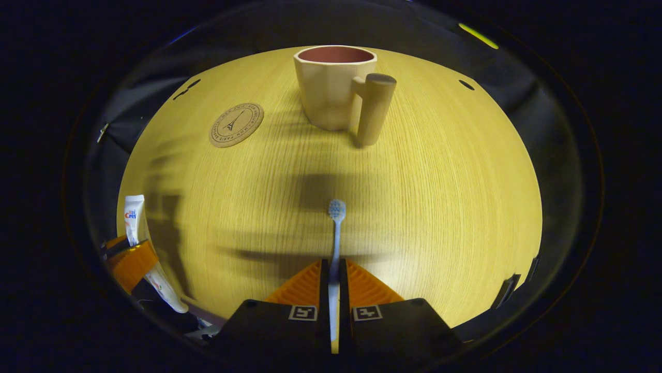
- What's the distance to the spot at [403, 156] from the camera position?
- 17.0 cm.
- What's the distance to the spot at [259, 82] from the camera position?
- 22.4 cm.
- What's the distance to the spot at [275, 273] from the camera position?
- 13.8 cm.
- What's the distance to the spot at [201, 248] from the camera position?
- 14.3 cm.
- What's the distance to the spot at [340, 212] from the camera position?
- 15.3 cm.
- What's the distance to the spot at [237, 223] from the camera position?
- 15.3 cm.
